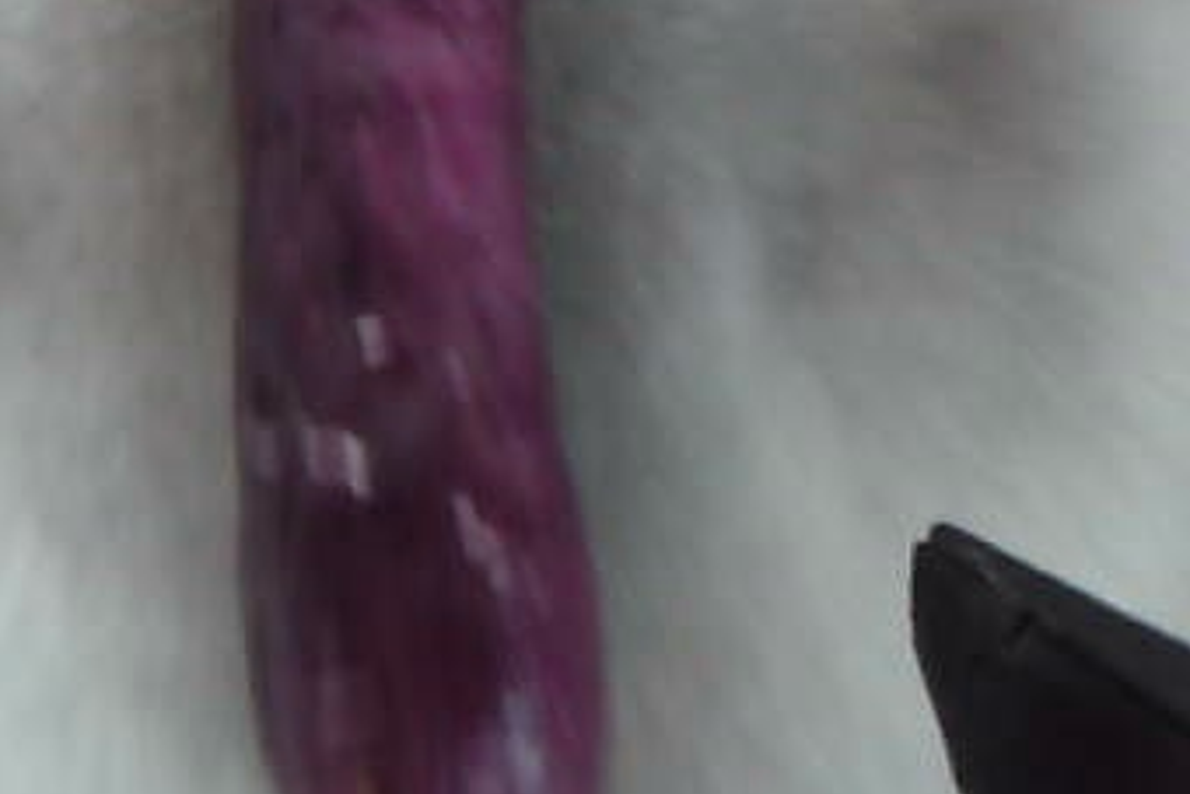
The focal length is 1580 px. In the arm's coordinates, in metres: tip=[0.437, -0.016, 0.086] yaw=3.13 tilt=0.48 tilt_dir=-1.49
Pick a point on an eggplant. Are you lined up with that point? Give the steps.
Eggplant: at (393, 334)
Spot straight below the gripper: (402, 559)
Offset right in the picture: about -0.001 m
Offset up in the picture: about 0.024 m
Picture right, in the arm's axes = (cos(yaw), sin(yaw)) = (cos(3.13), sin(3.13)) = (-1.000, 0.012)
Picture up, in the arm's axes = (-sin(yaw), cos(yaw)) = (-0.012, -1.000)
Move = offset right * picture right + offset up * picture up = -0.001 * (-1.000, 0.012) + 0.024 * (-0.012, -1.000) = (0.001, -0.024) m
New position = tip + move = (0.437, -0.016) + (0.001, -0.024) = (0.438, -0.040) m
Distance to move = sqrt(0.001^2 + (-0.024)^2) = 0.024 m
Lined up (within 0.02 m)? 0.024 >= 0.02, so no
